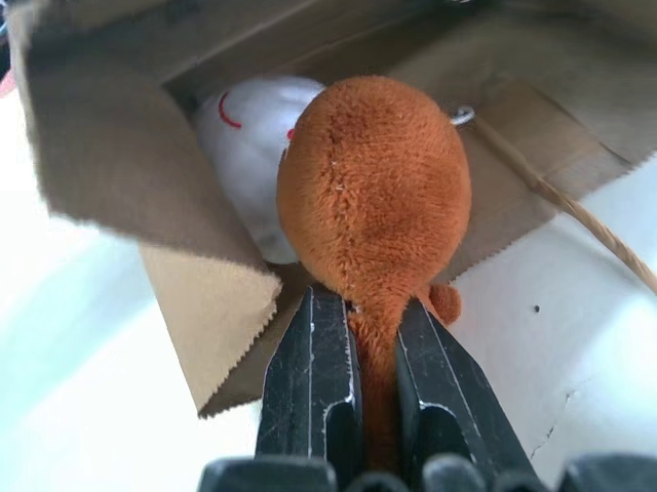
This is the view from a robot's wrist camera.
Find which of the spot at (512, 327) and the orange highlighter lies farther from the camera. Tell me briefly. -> I can't find the orange highlighter in this picture.
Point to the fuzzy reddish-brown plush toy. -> (375, 196)
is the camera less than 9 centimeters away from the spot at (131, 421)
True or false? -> False
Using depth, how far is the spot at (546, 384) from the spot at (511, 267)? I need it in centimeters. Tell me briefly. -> Somewhere around 3.7 centimeters.
